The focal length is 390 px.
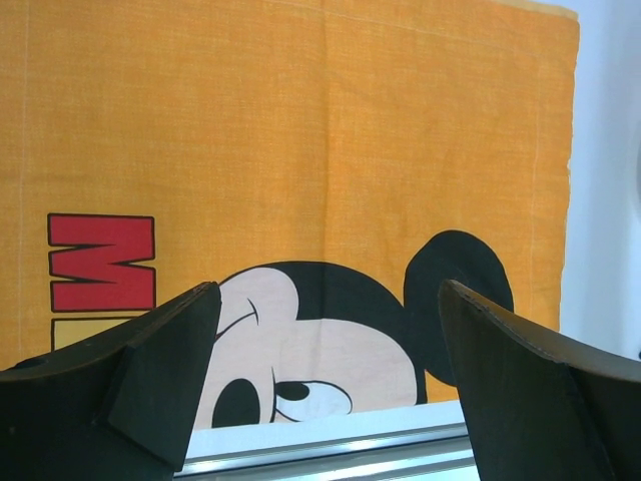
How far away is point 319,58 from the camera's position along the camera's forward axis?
0.344 meters

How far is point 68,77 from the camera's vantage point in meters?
0.289

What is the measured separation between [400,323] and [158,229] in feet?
0.765

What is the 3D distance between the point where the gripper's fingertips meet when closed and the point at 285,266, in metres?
0.196

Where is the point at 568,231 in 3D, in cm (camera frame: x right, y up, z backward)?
(27.5, 1.0, -43.9)

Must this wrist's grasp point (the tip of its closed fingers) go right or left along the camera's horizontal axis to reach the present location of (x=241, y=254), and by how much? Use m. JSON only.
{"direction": "left", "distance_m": 0.072}

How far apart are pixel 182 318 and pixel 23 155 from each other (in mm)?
261

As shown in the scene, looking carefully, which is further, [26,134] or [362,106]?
[362,106]

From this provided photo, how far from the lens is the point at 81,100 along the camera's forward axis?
0.292 metres

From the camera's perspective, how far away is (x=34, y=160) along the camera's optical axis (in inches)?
11.22

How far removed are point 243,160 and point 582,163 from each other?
0.378 m

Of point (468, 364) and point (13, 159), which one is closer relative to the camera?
point (468, 364)

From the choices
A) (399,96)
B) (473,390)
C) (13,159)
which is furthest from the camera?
(399,96)

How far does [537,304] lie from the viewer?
0.426 m

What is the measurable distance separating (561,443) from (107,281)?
31.6 cm

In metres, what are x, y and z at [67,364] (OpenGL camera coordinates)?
(-0.049, -0.023, -0.073)

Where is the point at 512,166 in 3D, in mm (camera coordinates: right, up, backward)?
(196, 78, -408)

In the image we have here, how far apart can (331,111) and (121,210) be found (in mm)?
193

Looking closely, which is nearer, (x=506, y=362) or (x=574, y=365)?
(x=574, y=365)

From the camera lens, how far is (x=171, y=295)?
317 mm

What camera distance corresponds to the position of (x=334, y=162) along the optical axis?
0.350 meters

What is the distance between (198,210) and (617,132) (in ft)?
1.565

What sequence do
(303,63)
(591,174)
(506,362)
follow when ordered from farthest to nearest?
(591,174), (303,63), (506,362)

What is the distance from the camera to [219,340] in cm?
33.0

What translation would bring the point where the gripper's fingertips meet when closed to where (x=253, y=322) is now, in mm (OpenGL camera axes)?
(-63, -51, -188)

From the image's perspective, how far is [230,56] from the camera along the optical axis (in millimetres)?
322

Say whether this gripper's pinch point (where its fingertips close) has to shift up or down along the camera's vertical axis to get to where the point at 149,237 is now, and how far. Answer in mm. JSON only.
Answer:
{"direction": "up", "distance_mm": 22}
